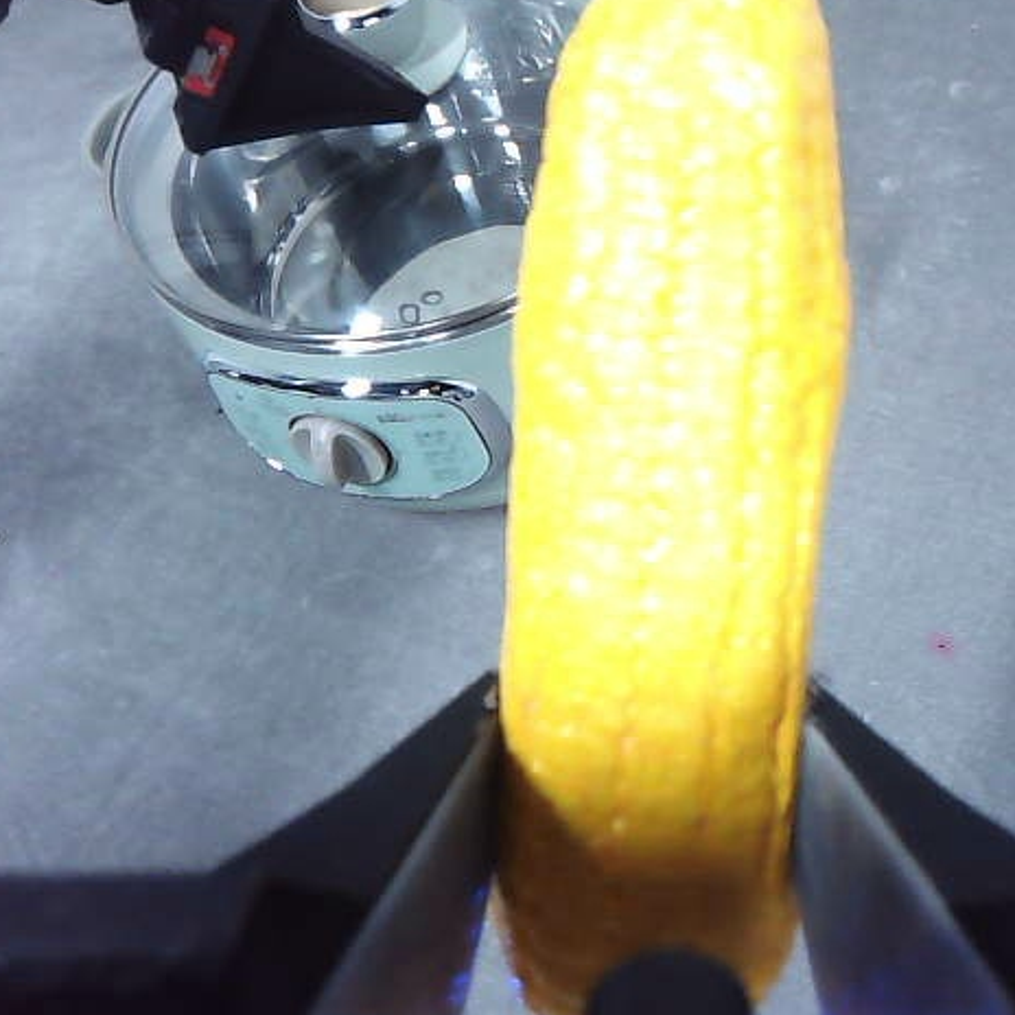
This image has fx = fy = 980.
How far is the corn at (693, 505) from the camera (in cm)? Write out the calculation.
Real size ≈ 3.3 cm
Edge pixels: (509, 497), (824, 511)
Apparent size = √((824 − 509)² + (511 − 497)²) = 315 px
Depth = focal length × real size / apparent size = 980 × 3.3 / 315 = 10.3 cm
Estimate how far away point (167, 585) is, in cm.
46.7
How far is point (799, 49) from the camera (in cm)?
10.0
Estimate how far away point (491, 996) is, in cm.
36.9
